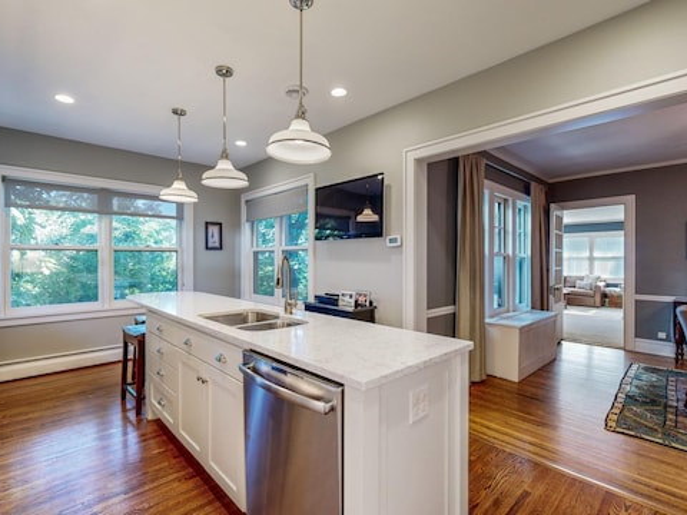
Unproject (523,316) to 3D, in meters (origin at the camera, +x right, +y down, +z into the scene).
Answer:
(2.15, 0.72, 4.42)

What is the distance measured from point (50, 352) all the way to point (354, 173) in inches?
154

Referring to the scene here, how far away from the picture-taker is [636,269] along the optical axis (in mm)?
5440

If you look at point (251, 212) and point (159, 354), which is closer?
point (159, 354)

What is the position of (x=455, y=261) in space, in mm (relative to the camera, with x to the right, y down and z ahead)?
(1173, 36, 3824)

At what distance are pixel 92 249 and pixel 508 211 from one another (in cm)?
535

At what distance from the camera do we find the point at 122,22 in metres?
1.97

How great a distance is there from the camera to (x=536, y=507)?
1.93 meters

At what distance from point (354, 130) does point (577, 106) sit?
192cm

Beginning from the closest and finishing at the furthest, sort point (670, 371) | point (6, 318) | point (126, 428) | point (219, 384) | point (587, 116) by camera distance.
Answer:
point (219, 384)
point (587, 116)
point (126, 428)
point (6, 318)
point (670, 371)

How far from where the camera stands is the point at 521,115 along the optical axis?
2.40 metres

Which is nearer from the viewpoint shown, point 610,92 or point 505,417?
point 610,92

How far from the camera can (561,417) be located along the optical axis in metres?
3.00

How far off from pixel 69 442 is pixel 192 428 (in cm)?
108

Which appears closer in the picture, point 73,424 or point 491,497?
point 491,497

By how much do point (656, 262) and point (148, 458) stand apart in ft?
21.7

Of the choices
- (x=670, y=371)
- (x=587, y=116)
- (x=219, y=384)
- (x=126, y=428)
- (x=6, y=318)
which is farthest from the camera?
(x=670, y=371)

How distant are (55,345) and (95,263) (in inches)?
39.9

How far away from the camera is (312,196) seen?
4011 millimetres

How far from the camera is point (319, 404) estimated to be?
1.24m

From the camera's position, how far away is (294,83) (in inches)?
108

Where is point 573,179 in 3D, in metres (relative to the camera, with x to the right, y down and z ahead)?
(3.69, -1.27, 5.98)

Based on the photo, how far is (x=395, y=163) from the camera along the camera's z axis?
3192 mm
